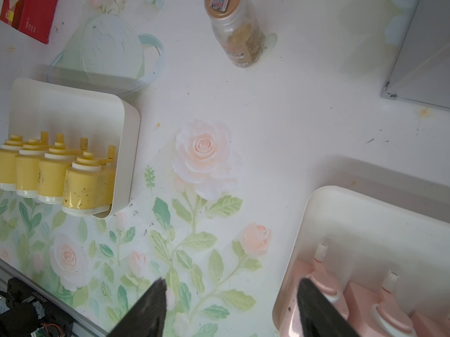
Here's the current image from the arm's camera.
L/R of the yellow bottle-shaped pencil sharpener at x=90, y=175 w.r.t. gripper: Left.
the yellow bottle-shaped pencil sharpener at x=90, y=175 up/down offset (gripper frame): Down: 4.3 cm.
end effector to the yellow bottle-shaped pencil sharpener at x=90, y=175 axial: 19.0 cm.
